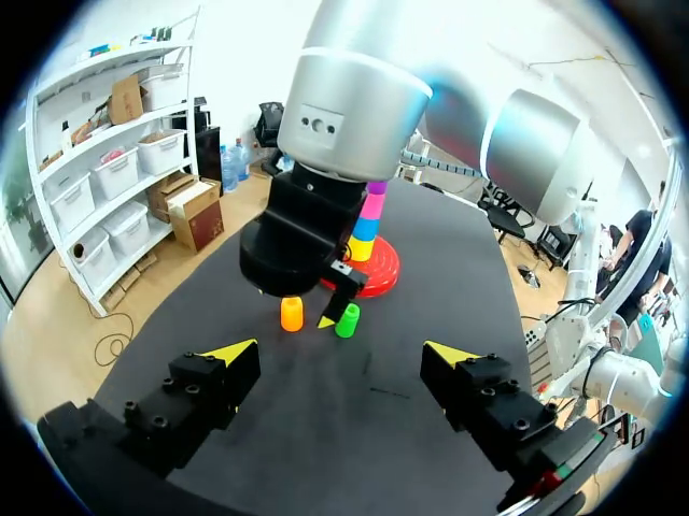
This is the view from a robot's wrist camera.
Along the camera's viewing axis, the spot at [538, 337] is 499 millimetres out.
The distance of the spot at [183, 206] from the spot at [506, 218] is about 2601 millimetres.
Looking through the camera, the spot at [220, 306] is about 317 millimetres away.
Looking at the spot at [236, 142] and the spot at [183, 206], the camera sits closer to the spot at [183, 206].
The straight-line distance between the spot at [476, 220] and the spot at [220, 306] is 846 millimetres.
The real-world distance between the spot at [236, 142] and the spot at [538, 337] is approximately 2982 millimetres.
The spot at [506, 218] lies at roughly 1739 millimetres from the camera.
